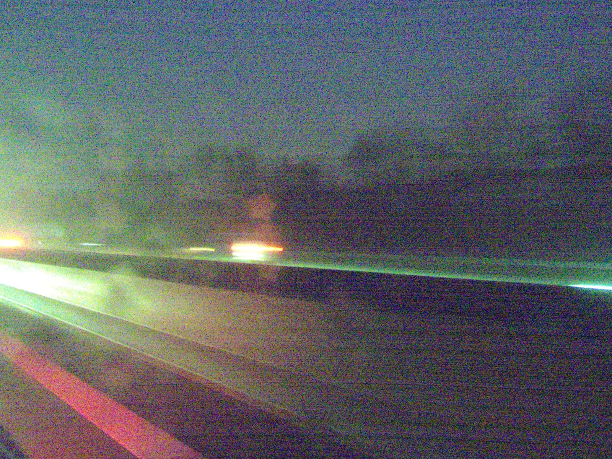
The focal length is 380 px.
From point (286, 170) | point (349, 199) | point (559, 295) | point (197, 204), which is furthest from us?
point (197, 204)

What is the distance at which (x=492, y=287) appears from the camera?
414 cm

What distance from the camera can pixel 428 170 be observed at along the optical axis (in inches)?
1548

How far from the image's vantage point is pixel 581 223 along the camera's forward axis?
86.5 feet

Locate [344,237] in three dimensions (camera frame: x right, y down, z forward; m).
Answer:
(3.92, 0.77, 39.76)

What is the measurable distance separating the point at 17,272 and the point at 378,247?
88.5ft

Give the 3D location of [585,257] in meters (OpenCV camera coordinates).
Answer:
(16.45, 1.61, 23.33)

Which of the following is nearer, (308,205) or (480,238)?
(480,238)

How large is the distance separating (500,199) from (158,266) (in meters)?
31.1

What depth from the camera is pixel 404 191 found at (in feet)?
125

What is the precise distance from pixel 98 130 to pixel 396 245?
3382 centimetres

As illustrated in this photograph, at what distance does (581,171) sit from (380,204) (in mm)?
16851

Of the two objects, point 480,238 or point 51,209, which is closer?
point 480,238

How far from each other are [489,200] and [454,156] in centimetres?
576

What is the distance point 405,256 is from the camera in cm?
2658

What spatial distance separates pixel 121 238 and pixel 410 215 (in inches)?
1844

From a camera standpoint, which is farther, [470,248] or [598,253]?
[470,248]

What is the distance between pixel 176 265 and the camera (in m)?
7.88

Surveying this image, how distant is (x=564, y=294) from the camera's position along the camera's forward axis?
378cm

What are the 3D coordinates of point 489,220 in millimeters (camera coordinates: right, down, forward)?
(14336, -722, 30615)

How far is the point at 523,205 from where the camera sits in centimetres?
3122

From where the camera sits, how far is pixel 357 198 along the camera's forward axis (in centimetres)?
4209

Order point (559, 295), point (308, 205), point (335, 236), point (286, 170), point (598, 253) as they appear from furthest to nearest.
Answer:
point (286, 170)
point (308, 205)
point (335, 236)
point (598, 253)
point (559, 295)
